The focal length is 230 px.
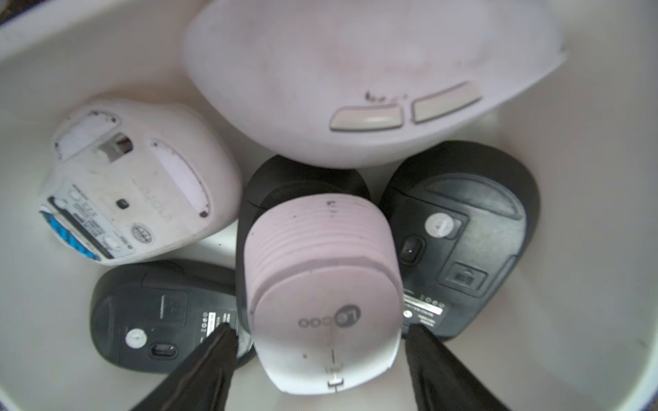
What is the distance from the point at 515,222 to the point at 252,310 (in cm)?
9.9

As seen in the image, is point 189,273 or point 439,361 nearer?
point 439,361

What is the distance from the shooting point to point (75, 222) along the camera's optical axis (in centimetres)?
10.7

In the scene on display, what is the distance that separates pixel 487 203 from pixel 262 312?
8.8 cm

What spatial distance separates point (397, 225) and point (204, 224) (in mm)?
80

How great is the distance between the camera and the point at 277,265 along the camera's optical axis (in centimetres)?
7.5

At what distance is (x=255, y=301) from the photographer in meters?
0.077

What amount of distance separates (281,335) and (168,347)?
3.52 inches

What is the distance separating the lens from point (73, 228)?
4.28 inches

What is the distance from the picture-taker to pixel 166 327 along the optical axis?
0.122m

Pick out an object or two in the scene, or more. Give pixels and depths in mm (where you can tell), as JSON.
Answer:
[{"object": "pale pink mouse", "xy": [320, 284], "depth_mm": 73}, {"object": "hidden black mouse", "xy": [302, 178], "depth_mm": 89}, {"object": "storage box", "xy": [587, 249]}, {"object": "big pale mouse", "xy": [355, 78], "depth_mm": 54}]

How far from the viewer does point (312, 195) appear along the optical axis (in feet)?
0.285

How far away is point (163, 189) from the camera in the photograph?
92 mm

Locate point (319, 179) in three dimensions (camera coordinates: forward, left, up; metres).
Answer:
(0.088, 0.001, 0.009)

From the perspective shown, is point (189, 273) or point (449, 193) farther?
point (189, 273)

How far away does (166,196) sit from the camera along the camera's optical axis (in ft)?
0.305

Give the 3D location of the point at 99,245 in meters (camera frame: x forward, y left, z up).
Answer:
(0.112, 0.108, -0.018)
